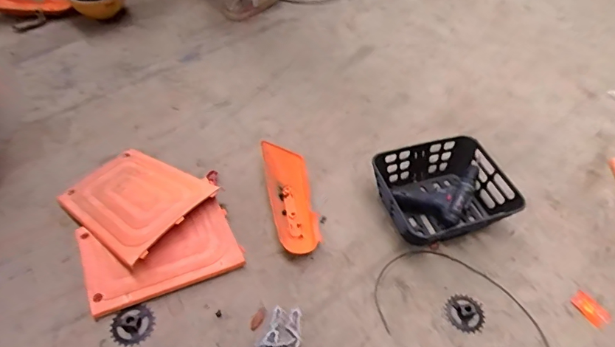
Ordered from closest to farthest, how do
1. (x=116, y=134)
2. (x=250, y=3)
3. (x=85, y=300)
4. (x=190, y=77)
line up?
(x=85, y=300), (x=116, y=134), (x=190, y=77), (x=250, y=3)

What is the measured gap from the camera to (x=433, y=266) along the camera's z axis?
3.281 ft

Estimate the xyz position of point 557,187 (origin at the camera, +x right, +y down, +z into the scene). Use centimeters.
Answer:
(70.5, 3.9, 117.5)

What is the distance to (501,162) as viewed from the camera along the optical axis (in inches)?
48.78

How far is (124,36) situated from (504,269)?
1.450 m

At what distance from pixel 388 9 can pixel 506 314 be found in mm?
1317

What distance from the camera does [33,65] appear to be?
1.378 metres

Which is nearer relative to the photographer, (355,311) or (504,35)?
(355,311)

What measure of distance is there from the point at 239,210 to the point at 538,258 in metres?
0.761

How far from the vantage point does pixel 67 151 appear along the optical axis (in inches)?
45.47

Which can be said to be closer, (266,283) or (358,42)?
(266,283)

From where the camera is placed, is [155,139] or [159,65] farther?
[159,65]

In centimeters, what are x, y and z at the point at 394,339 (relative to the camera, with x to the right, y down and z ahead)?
(18.5, 35.5, 88.8)

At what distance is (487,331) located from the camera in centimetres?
90.2

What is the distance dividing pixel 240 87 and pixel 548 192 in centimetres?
97.9

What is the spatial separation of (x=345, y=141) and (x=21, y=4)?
1.354 m

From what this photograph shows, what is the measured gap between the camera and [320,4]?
1.719 m

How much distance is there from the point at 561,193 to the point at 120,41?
1513 mm

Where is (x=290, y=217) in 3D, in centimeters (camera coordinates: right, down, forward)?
(-4.4, 11.1, 105.4)

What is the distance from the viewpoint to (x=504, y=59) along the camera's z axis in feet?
5.037

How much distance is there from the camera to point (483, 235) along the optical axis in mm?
1064

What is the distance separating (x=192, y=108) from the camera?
51.79 inches

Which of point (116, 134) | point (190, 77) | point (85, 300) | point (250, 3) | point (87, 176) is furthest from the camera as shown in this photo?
point (250, 3)
